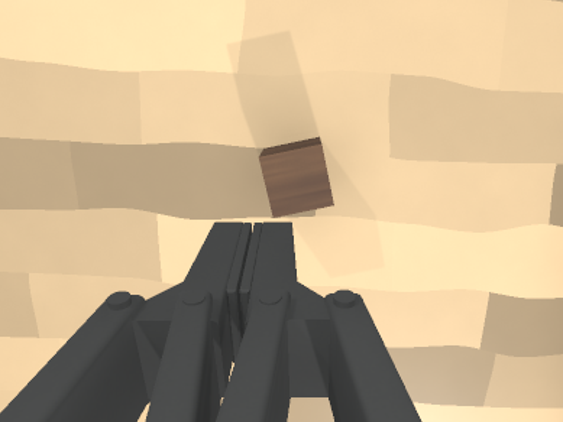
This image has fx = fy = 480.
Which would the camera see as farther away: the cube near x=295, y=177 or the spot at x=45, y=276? spot at x=45, y=276
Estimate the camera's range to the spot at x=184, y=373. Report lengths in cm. 8.0
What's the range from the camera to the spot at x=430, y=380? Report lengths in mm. 310
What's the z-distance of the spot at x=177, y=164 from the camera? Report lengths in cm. 27.9
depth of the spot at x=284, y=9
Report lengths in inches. 10.0
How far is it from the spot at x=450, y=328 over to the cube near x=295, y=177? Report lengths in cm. 14.6
